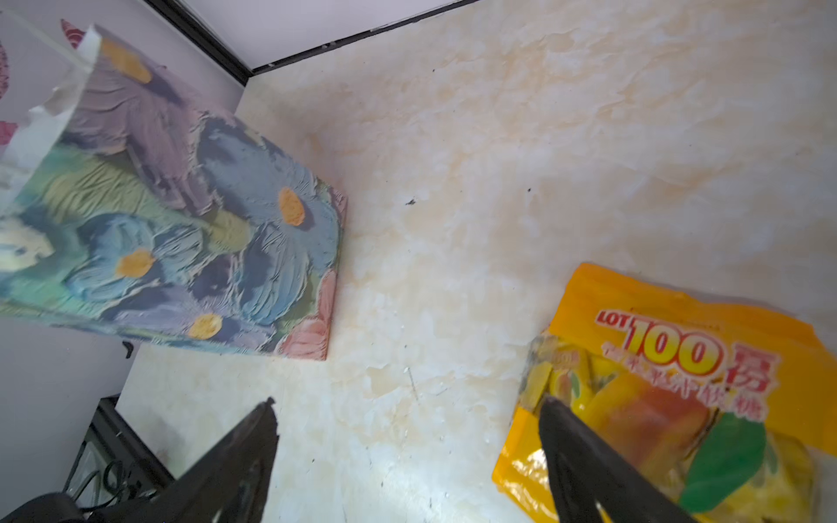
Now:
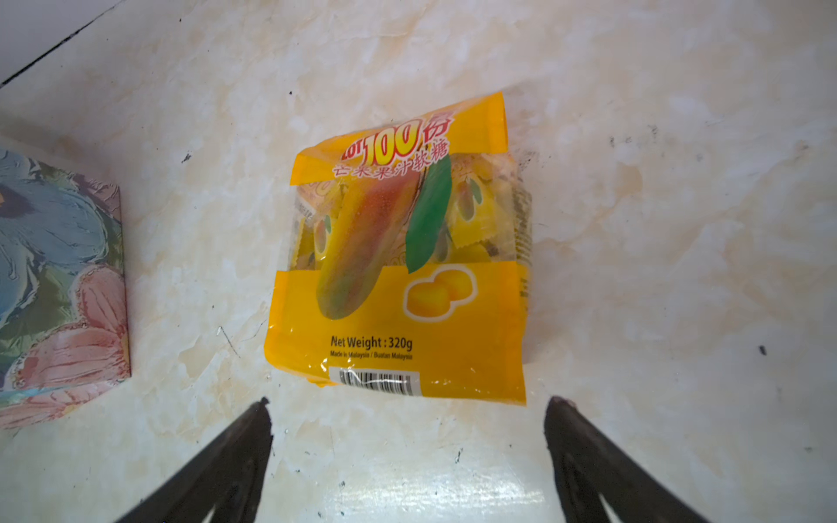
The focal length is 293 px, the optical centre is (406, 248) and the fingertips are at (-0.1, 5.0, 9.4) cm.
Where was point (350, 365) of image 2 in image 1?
out of view
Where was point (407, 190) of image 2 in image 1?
[690, 421]
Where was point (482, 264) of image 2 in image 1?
out of view
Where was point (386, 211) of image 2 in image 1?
[657, 427]
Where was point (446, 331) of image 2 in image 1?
out of view
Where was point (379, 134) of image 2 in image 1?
[656, 326]
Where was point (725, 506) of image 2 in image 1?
out of view
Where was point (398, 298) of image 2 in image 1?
out of view
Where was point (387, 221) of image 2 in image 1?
[656, 438]
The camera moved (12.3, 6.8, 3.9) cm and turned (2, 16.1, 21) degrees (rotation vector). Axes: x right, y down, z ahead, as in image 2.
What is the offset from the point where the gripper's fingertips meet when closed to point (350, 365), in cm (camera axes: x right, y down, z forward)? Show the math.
Same point in image 1: out of view, so can't triangulate
Estimated depth: about 14.2 cm
Right of the camera: about -2.7 cm
Down from the camera: about 5.3 cm
From the fingertips = (right, down, depth) - fingertips = (-2.7, 5.3, 14.2) - (-0.1, 5.0, 9.4) = (-2.6, 0.3, 4.8) cm
Between the fingers? no
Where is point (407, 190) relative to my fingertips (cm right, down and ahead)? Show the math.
Same point in image 1: (690, 421)
Lens distortion: small
With the camera's turn undone = (690, 421) rotated by (-2, -16.1, -21) degrees = (599, 318)
Disparity in x = 599 - 407 = 192 px
Pixels from centre = 599 - 406 = 193 px
Depth = (focal length * move right - pixels from centre * move ahead) / disparity = (293 * 12.3 - 193 * 3.9) / 192 = (3603.9 - 752.7) / 192 = 2851.2 / 192 = 14.8 cm
Right of the camera: about 0.1 cm
Down from the camera: about -2.7 cm
From the fingertips = (right, down, depth) - fingertips = (0.1, -2.7, 14.8) - (-0.1, 5.0, 9.4) = (0.2, -7.7, 5.4) cm
Between the fingers? no
